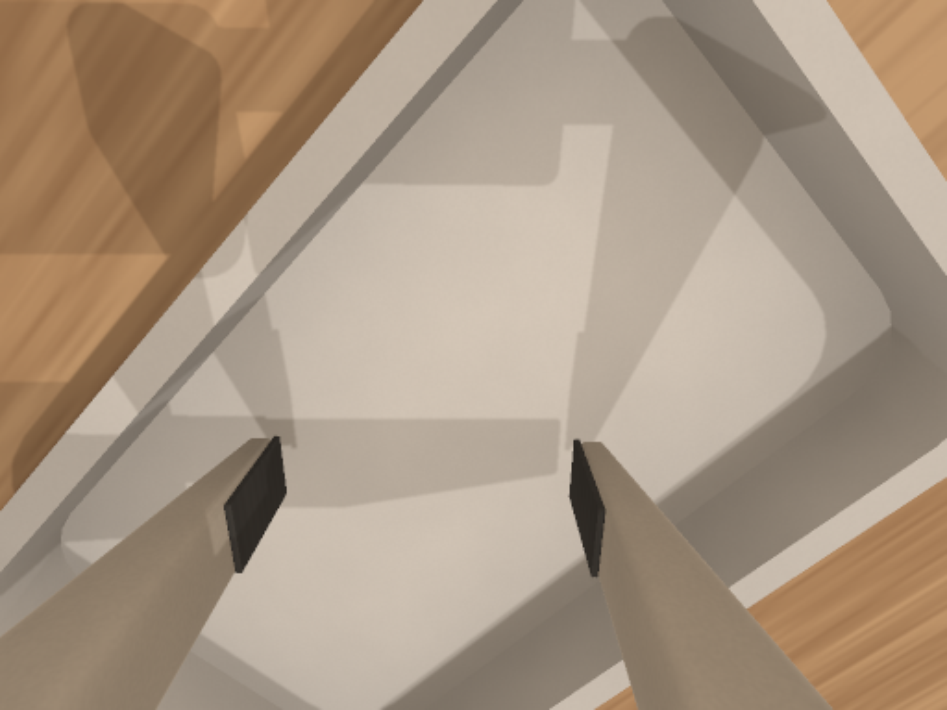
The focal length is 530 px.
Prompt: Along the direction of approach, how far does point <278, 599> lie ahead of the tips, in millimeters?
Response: 10 millimeters

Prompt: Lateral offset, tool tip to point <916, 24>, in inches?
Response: right: 4 inches

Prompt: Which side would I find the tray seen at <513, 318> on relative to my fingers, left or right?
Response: right

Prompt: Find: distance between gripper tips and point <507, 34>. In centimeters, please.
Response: 9 centimeters

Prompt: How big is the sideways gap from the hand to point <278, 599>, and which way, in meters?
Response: left: 0.04 meters

